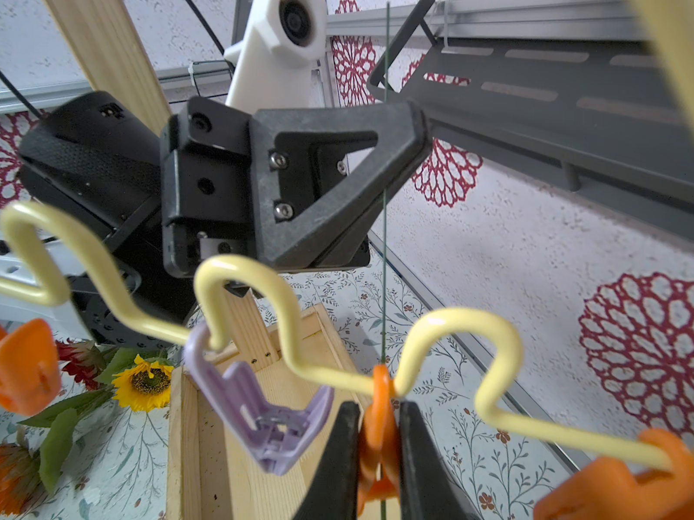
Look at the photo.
### Compute the distance between the fingertips and the orange clothespin located at (380,432). Measure in cm. Digits only.
1.9

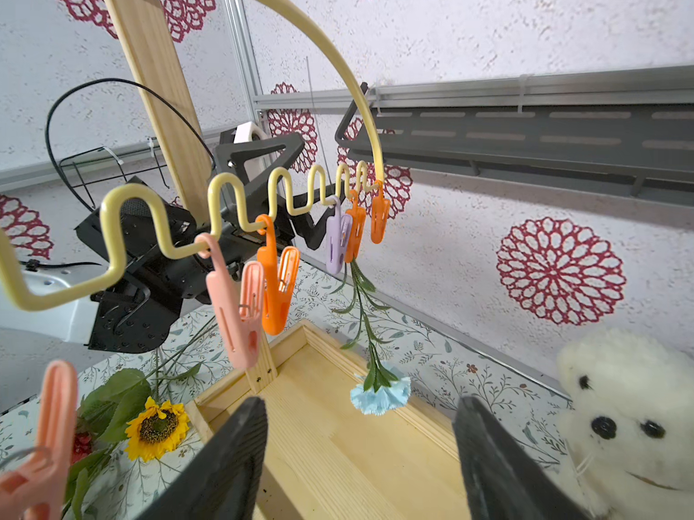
### Compute the distance between the fingertips and the white plush toy. Measure in cm. Digits only.
30.8

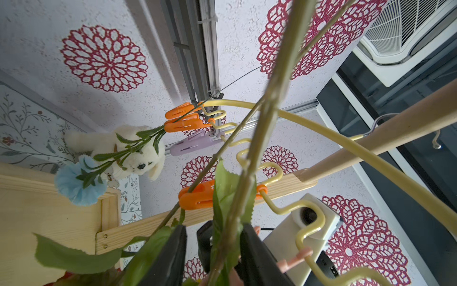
### Compute the distance between the fingertips and the green flower stem located at (302,12). Measure in cm. Digits only.
10.3

